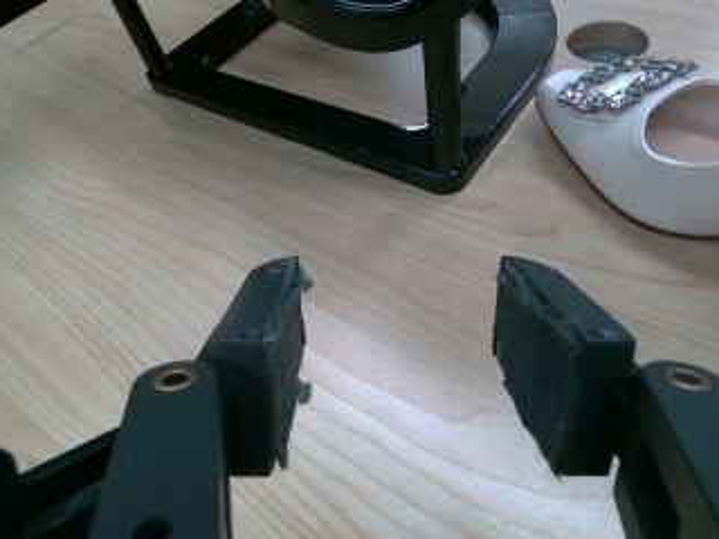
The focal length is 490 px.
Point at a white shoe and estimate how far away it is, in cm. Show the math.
Position in the image: (650, 158)
Opposite edges: (683, 234), (692, 77)
Size in pixels = √((692 - 683)² + (234 - 77)²) = 157 px
Real size ≈ 7.1 cm
Distance = focal length × real size / size in pixels = 490 × 7.1 / 157 = 22.2 cm
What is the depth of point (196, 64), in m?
0.37
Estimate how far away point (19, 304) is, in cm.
27.0
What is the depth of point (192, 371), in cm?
6.9
